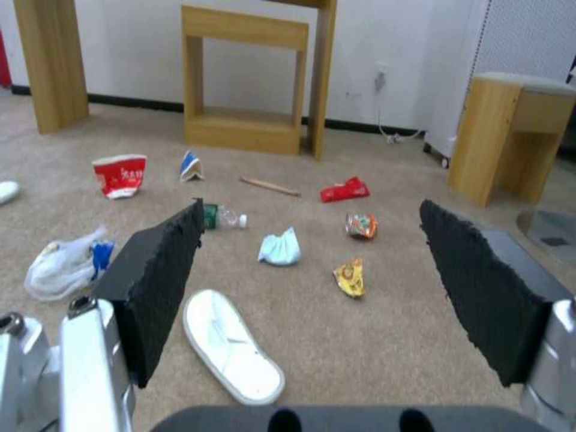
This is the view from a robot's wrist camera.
> How far do you reckon the spot at [240, 190] is from the spot at [261, 133] (inches)?
17.0 inches
> Tell me the distance from the camera to the spot at [84, 275]. [inches]
24.6 inches
> Is the spot at [240, 190] more in the foreground than the spot at [261, 133]?
Yes
> I'd like the distance from the camera to the spot at [488, 393]. [inches]
21.7 inches
> I need the actual distance from the spot at [488, 393] to the spot at [129, 206], not the on-screen one. [inches]
40.2 inches
> What's the as-the-crow-flies distance from the spot at [84, 275] to the spot at [385, 269] (inches)?
29.6 inches
> Estimate the camera's range to the spot at [129, 206]. [inches]
36.9 inches
> Depth to the spot at [377, 78], please. [inches]
80.7 inches
